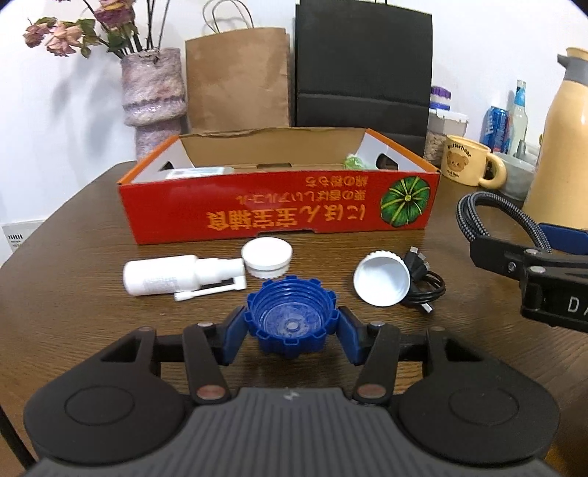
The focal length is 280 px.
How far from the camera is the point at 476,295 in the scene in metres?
0.20

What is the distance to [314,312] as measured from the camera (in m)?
0.15

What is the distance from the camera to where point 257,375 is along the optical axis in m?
0.15

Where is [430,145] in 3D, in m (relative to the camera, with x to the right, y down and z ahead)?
(0.283, -0.203, 0.485)

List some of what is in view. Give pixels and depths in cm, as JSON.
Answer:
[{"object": "table", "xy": [73, 294], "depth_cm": 19.4}, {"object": "white cap", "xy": [382, 280], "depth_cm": 19.3}, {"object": "blue cap", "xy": [291, 315], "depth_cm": 15.5}]

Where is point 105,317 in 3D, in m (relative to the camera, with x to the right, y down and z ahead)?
(-0.150, 0.058, 0.177)

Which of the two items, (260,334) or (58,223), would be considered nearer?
(260,334)

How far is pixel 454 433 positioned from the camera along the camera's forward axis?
3.9 centimetres

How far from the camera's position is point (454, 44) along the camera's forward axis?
1.417 feet

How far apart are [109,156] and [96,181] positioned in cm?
16.7

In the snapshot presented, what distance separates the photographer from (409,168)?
30.7 cm

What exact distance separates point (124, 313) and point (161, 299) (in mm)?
34

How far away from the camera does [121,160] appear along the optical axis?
57.9cm

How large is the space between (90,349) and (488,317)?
12.29 inches

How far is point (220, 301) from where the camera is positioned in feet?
0.66

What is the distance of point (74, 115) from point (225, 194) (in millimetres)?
647

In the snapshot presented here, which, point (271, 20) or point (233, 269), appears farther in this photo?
point (271, 20)

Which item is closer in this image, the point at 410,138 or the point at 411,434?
the point at 411,434
